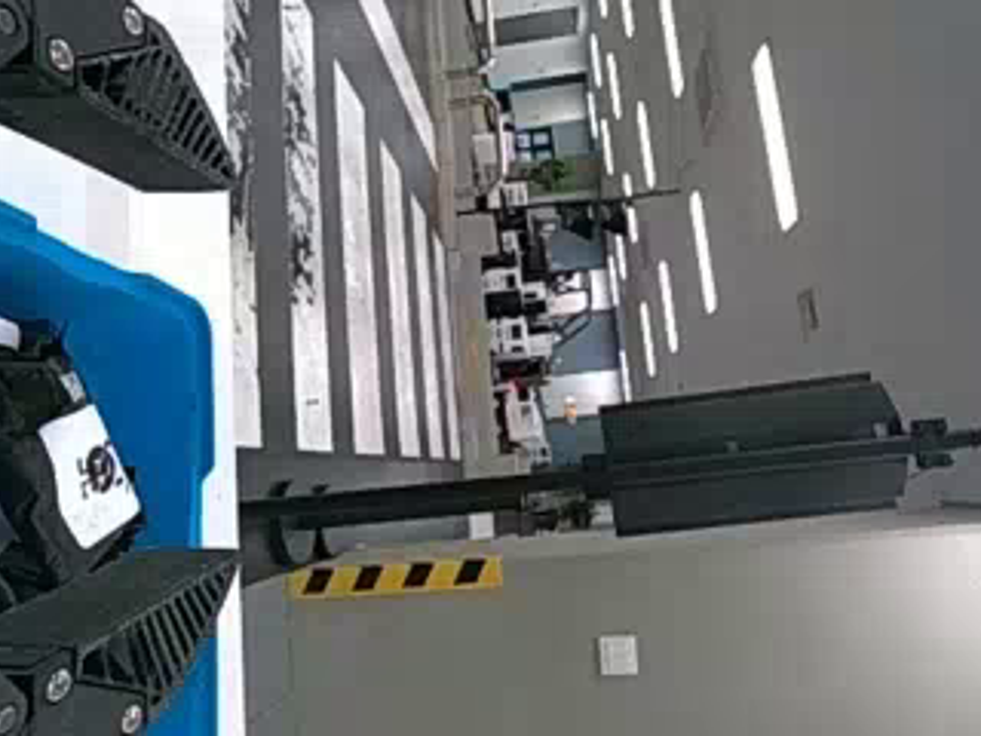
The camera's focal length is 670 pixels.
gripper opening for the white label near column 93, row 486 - 1.4 inches
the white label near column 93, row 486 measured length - 2.6 inches
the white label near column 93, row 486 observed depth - 13.6 inches
